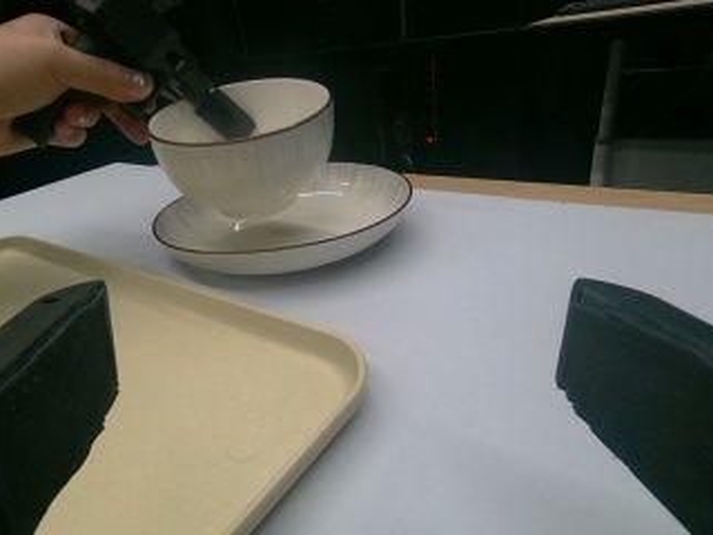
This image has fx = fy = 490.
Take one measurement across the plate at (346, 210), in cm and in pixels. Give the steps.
Real size ≈ 15.7 cm
Opposite edges: (171, 249), (410, 195)
Size in the image = sqrt((410 - 171)^2 + (249 - 195)^2) = 245 px
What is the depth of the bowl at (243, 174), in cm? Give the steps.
Real size ≈ 11.0 cm
Opposite edges: (167, 178), (334, 120)
Size in the image = sqrt((334 - 167)^2 + (178 - 120)^2) = 177 px
Depth = focal length * real size / size in the image = 490 * 11.0 / 177 = 30.5 cm
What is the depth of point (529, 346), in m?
0.211
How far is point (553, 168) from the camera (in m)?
1.537
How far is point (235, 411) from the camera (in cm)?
19.6
